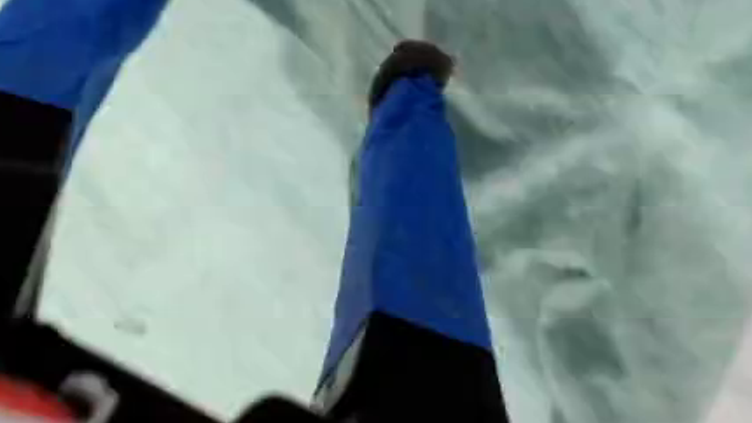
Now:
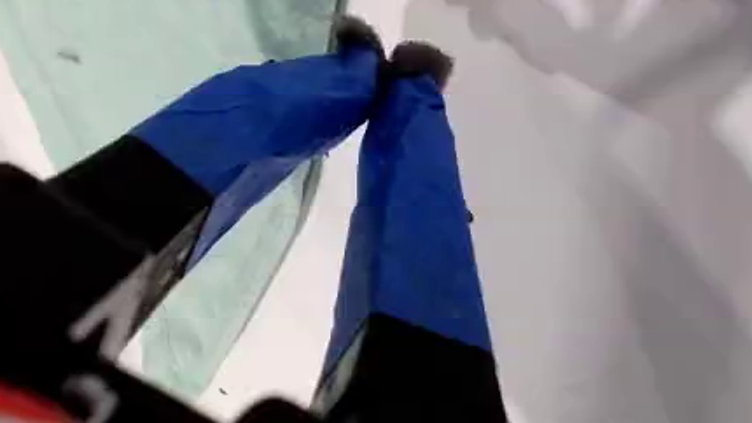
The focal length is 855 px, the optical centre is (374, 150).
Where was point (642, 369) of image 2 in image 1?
out of view
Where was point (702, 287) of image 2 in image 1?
out of view
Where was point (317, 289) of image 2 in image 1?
out of view
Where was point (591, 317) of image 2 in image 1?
out of view
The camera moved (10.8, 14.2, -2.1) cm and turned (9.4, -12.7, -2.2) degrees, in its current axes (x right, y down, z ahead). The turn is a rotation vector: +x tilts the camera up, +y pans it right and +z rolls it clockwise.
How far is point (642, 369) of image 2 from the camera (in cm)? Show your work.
Match in image 1: out of view, so can't triangulate
Depth: about 16.7 cm
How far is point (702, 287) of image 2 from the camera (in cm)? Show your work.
Match in image 1: out of view, so can't triangulate
Depth: about 15.6 cm
